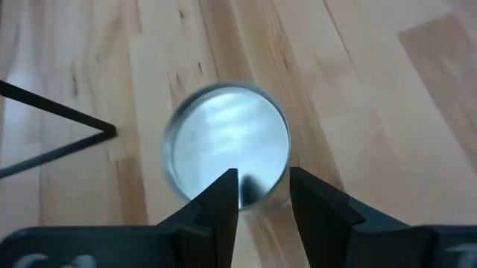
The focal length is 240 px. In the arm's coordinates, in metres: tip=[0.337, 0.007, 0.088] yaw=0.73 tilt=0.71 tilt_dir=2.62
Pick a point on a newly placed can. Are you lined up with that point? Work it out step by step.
Newly placed can: at (227, 133)
Going straight down, the gripper lands at: (269, 184)
Offset right in the picture ≈ -0.022 m
Offset up in the picture ≈ 0.029 m
Picture right, in the arm's axes = (cos(yaw), sin(yaw)) = (cos(0.73), sin(0.73)) = (0.745, 0.667)
Picture up, in the arm's axes = (-sin(yaw), cos(yaw)) = (-0.667, 0.745)
Move = offset right · picture right + offset up · picture up = -0.022 · (0.745, 0.667) + 0.029 · (-0.667, 0.745) = (-0.036, 0.007) m
Goal = tip + move = (0.337, 0.007) + (-0.036, 0.007) = (0.301, 0.014) m
Distance to move = √((-0.036)² + 0.007²) = 0.037 m
Lined up (within 0.02 m)? 0.037 ≥ 0.02, so no
